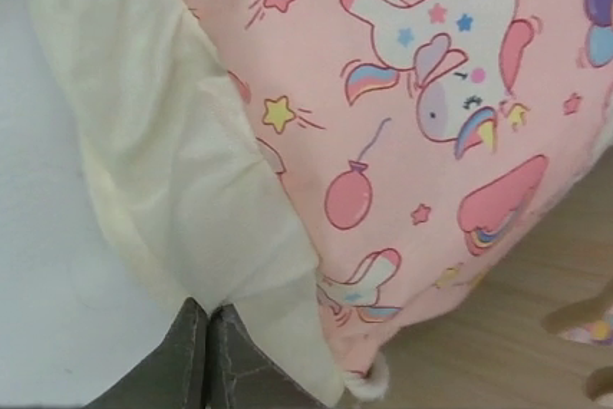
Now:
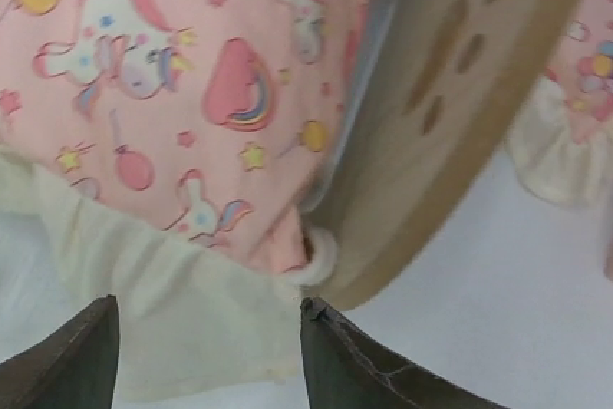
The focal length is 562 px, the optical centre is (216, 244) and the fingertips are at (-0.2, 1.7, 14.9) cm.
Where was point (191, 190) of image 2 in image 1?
[375, 267]
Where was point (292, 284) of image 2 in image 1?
[343, 384]
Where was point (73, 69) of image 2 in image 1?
[384, 33]
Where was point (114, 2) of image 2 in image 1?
[490, 9]
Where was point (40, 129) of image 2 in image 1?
[282, 56]
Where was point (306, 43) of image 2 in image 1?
[562, 199]
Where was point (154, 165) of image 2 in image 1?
[369, 213]
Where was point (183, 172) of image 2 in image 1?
[386, 245]
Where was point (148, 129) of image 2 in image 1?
[399, 172]
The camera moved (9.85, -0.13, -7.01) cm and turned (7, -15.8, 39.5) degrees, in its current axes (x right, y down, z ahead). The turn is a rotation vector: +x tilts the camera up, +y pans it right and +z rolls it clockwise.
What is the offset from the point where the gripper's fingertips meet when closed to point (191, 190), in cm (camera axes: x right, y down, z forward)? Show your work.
Match in image 1: (375, 267)
Lens distortion: small
Corrected for the turn = (375, 267) rotated by (-7, 15.8, -39.5) degrees = (547, 162)
Disparity in x = 547 − 191 = 356 px
Pixels from centre = 547 − 216 = 331 px
Depth = (focal length × move right − pixels from centre × move ahead) / disparity = (562 × 9.85 − 331 × (-7.01)) / 356 = (5535.7 − (-2320.31)) / 356 = 7856.01 / 356 = 22.1 cm
Right of the camera = (x − centre x) × depth / focal length = (191 − 216) × 22.1 / 562 = -1.0 cm
Down from the camera = (y − centre y) × depth / focal length = (190 − 244) × 22.1 / 562 = -2.1 cm
From the fingertips = (right, down, depth) − fingertips = (-1.0, -2.1, 22.1) − (-0.2, 1.7, 14.9) = (-0.8, -3.8, 7.2) cm
Between the fingers? no
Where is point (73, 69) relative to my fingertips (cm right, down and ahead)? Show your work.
Match in image 1: (384, 33)
Lens distortion: small
Corrected for the turn = (384, 33) rotated by (-7, 15.8, -39.5) degrees = (379, -22)
Disparity in x = 379 − 73 = 306 px
Pixels from centre = 379 − 216 = 163 px
Depth = (focal length × move right − pixels from centre × move ahead) / disparity = (562 × 9.85 − 163 × (-7.01)) / 306 = (5535.7 − (-1142.63)) / 306 = 6678.33 / 306 = 21.8 cm
Right of the camera = (x − centre x) × depth / focal length = (73 − 216) × 21.8 / 562 = -5.5 cm
Down from the camera = (y − centre y) × depth / focal length = (69 − 244) × 21.8 / 562 = -6.8 cm
From the fingertips = (right, down, depth) − fingertips = (-5.5, -6.8, 21.8) − (-0.2, 1.7, 14.9) = (-5.3, -8.5, 6.9) cm
Between the fingers? no
